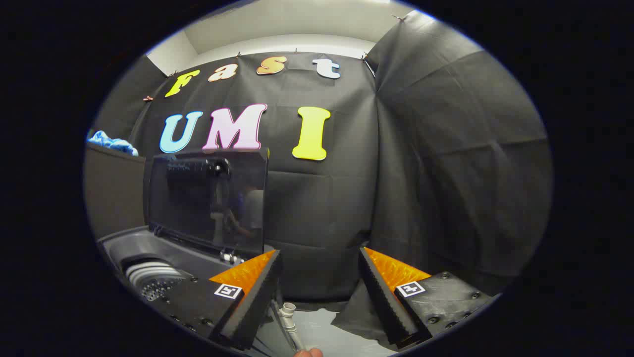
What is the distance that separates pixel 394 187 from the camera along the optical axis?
689 mm

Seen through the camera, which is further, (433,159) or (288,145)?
(288,145)

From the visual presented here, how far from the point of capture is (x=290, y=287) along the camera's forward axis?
2.319 ft

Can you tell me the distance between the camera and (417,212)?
0.578 m

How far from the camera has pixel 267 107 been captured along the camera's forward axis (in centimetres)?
76.7

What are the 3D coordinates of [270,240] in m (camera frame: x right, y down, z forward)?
(-0.234, 0.301, 0.713)

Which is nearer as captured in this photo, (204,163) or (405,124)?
(204,163)

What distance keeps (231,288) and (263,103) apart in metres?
0.960

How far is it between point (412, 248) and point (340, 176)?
0.511 metres

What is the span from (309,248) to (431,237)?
55.4cm

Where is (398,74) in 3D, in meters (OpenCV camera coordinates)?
(0.422, -0.680, 0.587)

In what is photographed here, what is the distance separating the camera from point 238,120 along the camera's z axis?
2.441 ft

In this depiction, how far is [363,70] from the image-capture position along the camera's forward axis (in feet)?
2.845

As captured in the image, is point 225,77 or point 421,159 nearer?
point 421,159

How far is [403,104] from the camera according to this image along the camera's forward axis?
62.2 cm

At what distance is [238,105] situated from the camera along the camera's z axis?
0.749 meters

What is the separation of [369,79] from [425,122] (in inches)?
25.33

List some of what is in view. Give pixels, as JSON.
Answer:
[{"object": "drum", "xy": [153, 280]}, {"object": "pale hose", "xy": [290, 320]}, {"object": "blue cloth", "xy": [111, 141]}, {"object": "washing machine", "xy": [143, 248]}]
